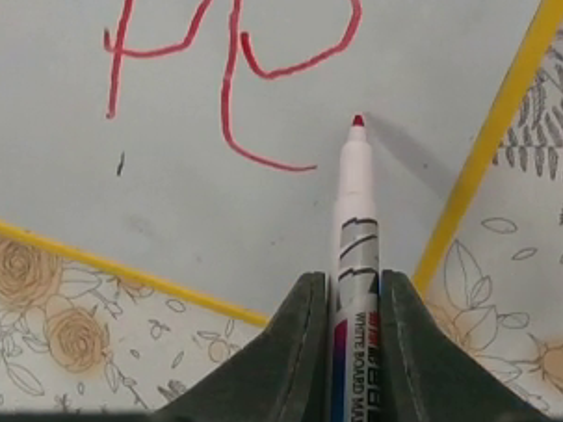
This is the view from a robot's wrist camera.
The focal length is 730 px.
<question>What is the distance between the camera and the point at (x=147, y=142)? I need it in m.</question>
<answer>0.220 m</answer>
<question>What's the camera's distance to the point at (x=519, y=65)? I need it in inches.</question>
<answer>6.4 in</answer>
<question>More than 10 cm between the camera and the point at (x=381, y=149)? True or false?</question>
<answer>True</answer>
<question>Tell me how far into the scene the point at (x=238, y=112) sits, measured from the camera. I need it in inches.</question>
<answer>8.0 in</answer>
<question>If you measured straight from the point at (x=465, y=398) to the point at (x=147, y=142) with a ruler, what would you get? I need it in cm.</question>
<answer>15.5 cm</answer>
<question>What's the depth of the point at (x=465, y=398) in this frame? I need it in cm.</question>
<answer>8.4 cm</answer>
